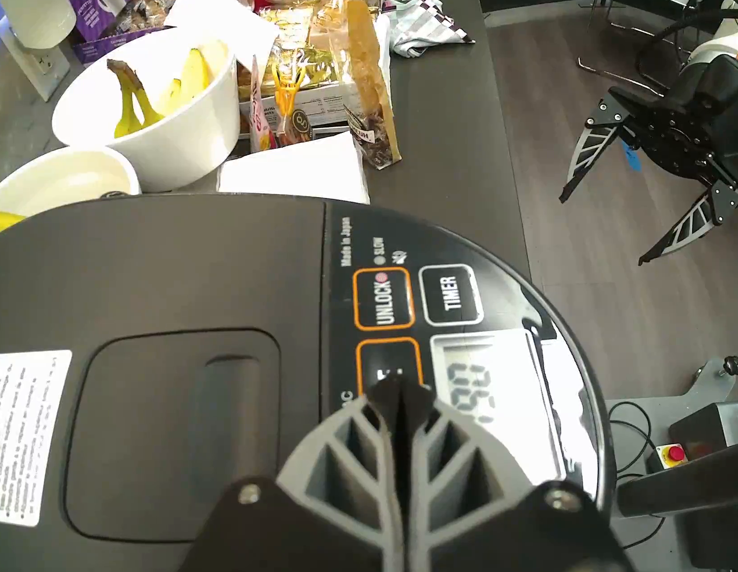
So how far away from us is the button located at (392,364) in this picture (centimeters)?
12.2 centimeters

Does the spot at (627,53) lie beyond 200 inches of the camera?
no

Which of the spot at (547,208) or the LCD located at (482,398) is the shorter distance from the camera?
the LCD located at (482,398)

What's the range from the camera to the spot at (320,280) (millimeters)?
139 millimeters

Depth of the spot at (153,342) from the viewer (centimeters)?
13.0 centimeters

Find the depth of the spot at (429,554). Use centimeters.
6.4 centimeters

